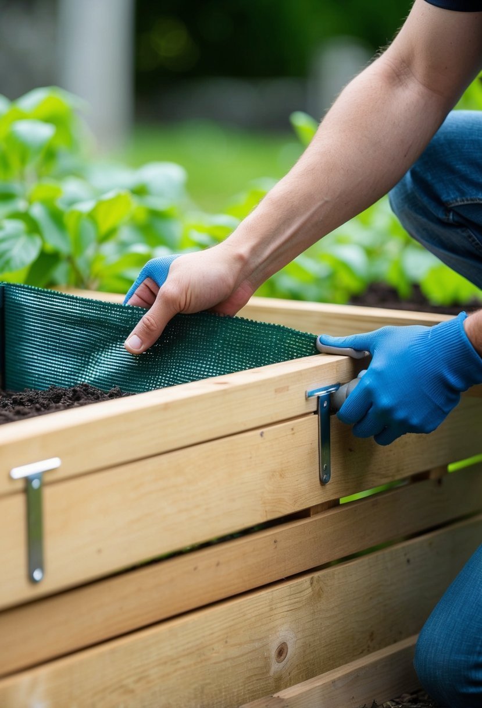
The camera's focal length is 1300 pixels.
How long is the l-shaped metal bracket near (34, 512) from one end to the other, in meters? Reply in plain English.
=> The span of the l-shaped metal bracket near (34, 512) along its longest direction is 0.105 m.
